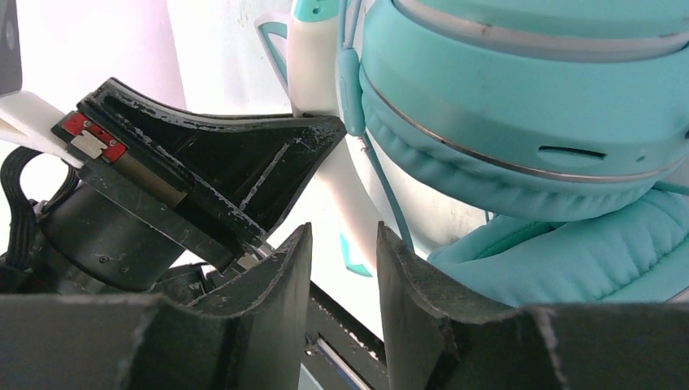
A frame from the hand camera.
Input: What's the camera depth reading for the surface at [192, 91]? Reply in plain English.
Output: From where the picture was taken, the surface at [192, 91] is about 21.2 in away.
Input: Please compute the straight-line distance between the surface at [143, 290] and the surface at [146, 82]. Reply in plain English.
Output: The segment joining the surface at [143, 290] and the surface at [146, 82] has a length of 21.9 in.
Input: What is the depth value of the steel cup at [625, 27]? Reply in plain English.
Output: The camera can't see the steel cup from here.
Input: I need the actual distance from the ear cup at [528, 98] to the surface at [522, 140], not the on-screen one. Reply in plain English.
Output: A straight line from the ear cup at [528, 98] to the surface at [522, 140] would be 0.4 in long.
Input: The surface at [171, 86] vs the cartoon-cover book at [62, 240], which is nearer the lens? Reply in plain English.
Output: I can't see the cartoon-cover book here.
